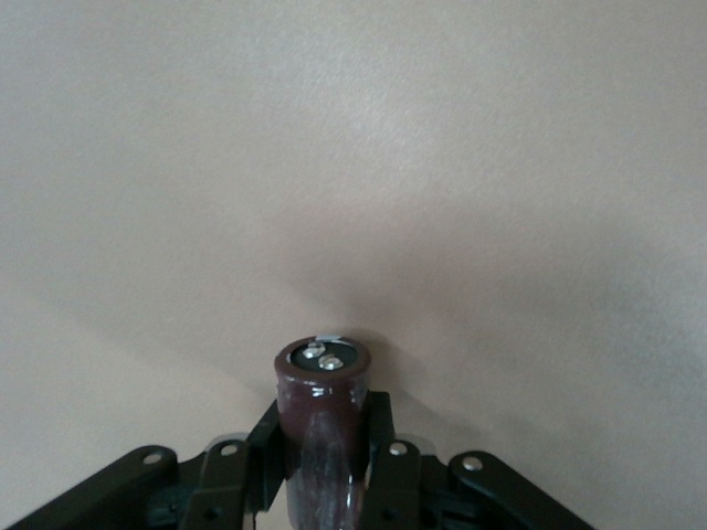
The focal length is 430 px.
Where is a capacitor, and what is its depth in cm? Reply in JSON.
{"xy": [323, 370], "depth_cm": 13.0}
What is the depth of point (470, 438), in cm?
16.2
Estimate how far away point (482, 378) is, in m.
0.16
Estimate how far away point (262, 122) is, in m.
0.16
